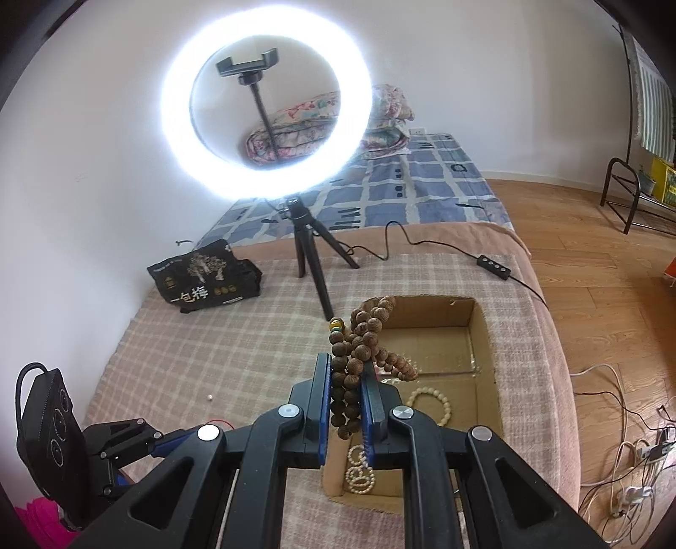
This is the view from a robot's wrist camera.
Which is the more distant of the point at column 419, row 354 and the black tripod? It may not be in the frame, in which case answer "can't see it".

It's the black tripod.

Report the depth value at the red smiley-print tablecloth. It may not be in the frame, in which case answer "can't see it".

can't see it

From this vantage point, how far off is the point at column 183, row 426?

Its depth is about 34 centimeters.

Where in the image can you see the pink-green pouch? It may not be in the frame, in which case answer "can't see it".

can't see it

